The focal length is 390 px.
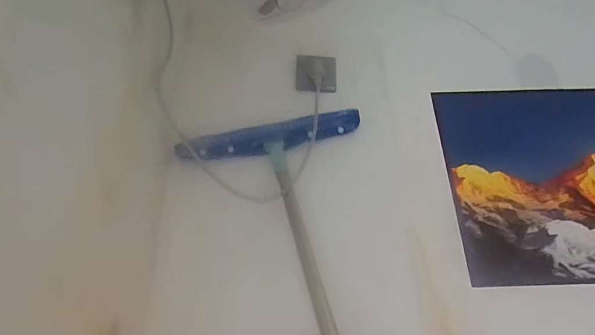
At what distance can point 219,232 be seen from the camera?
775 millimetres

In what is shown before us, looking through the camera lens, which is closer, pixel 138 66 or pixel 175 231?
pixel 138 66

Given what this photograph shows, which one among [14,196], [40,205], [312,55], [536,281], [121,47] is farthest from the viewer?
[312,55]

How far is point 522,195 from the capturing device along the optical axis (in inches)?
28.65

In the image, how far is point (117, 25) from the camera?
1.777 feet

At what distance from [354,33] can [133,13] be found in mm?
457

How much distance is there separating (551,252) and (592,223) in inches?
4.24

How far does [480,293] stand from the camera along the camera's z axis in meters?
0.663

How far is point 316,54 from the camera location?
84.3cm

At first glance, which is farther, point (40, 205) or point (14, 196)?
point (40, 205)

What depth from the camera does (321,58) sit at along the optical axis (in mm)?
810

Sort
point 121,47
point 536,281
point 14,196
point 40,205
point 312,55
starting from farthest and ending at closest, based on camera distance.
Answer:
point 312,55 > point 536,281 > point 121,47 > point 40,205 > point 14,196

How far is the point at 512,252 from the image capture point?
686mm

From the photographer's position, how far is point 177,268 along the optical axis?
2.333 feet

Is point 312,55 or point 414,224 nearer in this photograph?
point 414,224

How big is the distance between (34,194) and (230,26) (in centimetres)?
55.4

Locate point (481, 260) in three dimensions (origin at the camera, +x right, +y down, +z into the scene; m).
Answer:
(0.321, 0.162, 0.678)

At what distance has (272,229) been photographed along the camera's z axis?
82.6 cm

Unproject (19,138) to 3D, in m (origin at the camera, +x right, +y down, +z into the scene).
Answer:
(-0.250, -0.026, 0.350)

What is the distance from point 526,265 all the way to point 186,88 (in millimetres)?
729

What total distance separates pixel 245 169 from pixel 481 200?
1.456 feet

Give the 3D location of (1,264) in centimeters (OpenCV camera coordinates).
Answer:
(-24.9, 8.2, 32.8)

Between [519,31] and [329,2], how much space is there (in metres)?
0.428
